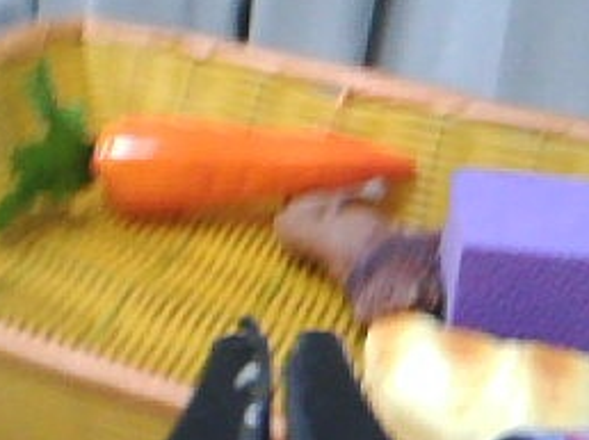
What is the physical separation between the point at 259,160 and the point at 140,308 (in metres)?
0.090

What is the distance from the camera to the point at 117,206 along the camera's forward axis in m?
0.482

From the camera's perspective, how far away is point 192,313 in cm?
43.2

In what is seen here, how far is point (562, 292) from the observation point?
0.388 meters

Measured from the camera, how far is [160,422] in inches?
10.75

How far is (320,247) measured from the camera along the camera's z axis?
1.483ft

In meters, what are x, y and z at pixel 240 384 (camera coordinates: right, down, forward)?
(-0.005, 0.014, 0.100)

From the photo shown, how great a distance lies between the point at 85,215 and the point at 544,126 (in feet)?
0.676

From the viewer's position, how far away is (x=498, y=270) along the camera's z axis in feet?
1.270

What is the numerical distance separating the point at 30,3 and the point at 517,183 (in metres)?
0.456

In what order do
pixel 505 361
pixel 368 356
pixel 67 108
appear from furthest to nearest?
pixel 67 108
pixel 368 356
pixel 505 361

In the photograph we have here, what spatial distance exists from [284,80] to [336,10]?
0.170 metres

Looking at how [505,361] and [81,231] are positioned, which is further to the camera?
[81,231]

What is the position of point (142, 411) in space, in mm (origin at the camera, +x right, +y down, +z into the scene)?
(-36, 45, 269)

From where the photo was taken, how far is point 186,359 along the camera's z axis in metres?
0.404

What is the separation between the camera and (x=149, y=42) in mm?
549

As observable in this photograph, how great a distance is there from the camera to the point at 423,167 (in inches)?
19.92

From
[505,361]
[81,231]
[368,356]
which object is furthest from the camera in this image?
[81,231]

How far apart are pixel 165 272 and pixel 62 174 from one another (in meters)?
0.064

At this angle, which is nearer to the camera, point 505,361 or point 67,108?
point 505,361

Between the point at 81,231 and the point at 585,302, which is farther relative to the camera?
the point at 81,231

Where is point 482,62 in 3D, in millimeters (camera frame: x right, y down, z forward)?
(114, -95, 669)

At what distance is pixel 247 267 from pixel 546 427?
0.170 meters
